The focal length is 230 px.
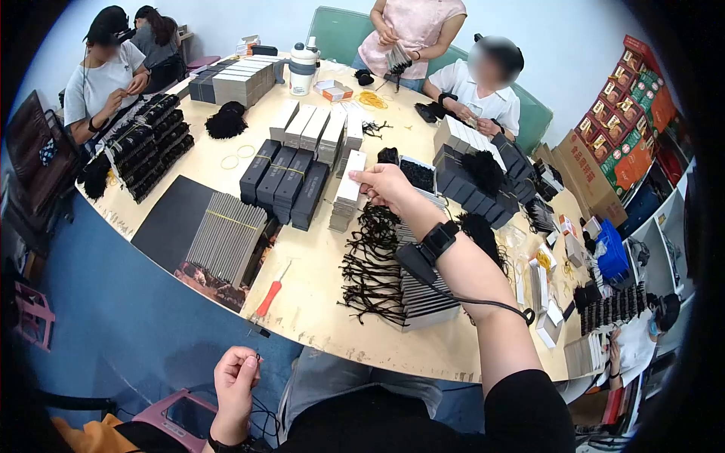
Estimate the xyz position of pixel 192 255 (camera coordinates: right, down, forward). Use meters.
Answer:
(-0.232, 0.045, 0.289)

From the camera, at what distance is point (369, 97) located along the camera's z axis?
30.41 inches

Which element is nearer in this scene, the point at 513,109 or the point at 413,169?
the point at 413,169

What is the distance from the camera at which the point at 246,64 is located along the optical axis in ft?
1.906

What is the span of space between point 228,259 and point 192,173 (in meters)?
0.279

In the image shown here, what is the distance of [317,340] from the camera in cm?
33.5

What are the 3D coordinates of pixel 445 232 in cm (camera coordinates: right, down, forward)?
(13.5, 1.0, 30.1)

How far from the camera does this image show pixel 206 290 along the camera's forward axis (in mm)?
329

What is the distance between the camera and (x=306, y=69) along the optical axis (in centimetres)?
61.3

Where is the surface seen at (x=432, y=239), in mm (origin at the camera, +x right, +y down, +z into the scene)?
(116, 20, 304)

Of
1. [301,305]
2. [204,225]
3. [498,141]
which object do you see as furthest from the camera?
[498,141]

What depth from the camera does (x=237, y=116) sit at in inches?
21.11

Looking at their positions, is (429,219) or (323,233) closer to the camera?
(429,219)

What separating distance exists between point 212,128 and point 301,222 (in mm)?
388

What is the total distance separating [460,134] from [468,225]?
0.895 feet

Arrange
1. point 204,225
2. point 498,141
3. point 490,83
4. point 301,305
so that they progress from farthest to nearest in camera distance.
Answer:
point 490,83
point 498,141
point 301,305
point 204,225

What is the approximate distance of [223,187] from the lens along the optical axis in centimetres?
43.6

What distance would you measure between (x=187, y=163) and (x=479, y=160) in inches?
29.34

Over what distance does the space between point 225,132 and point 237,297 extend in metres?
0.429

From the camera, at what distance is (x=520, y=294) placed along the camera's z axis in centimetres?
45.9

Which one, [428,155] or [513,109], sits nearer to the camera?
[428,155]

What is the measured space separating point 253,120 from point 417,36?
31.06 inches

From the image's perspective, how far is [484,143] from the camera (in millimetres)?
608
